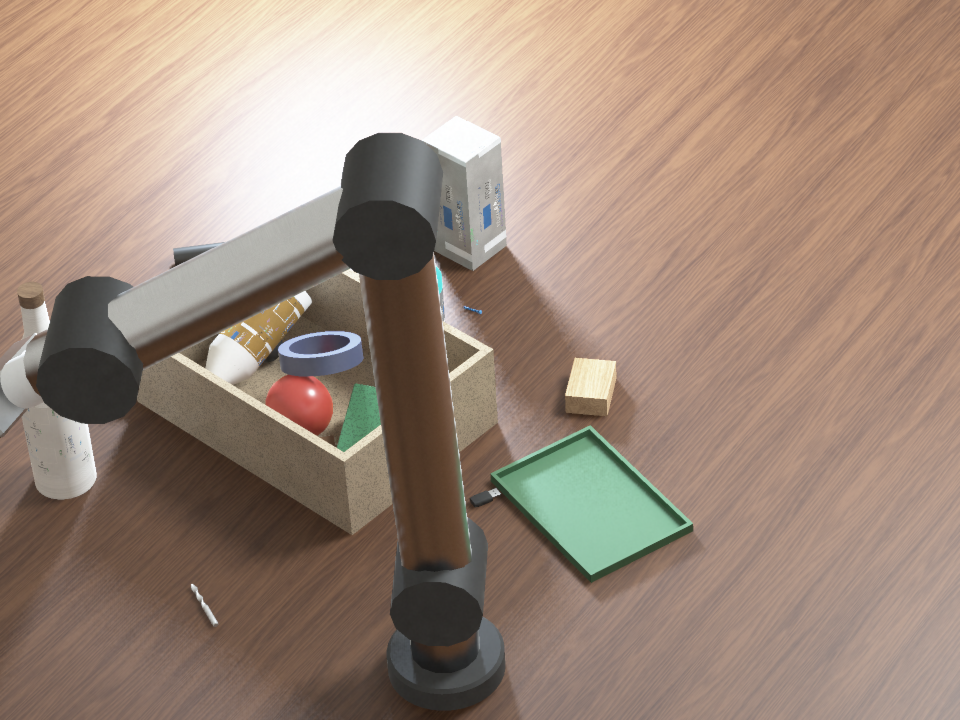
### In this picture, how far from the camera is the spot at pixel (870, 477), in m?
3.70

### Please tell me the depth of the bottle near (253, 340) as seen from the camera. (in m)
3.82

### What is the true 3D distance from the tray near (591, 503) to the bottle near (253, 340), in m?
0.48

### Along the viewing direction, how far away is the spot at pixel (605, 262), in m?
4.03

### Checking: how far is the tray near (591, 503) from my camera right now, in m?
3.68

### does the spot at pixel (241, 386) exceed 8 metres in distance from the camera
No.

